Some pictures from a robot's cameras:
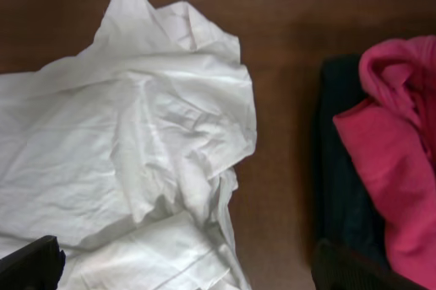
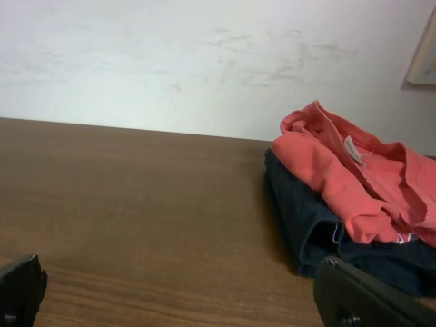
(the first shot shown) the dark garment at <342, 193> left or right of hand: right
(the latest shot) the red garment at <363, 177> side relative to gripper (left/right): right
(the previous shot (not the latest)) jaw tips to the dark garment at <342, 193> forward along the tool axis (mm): 141
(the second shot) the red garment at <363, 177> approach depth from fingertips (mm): 223
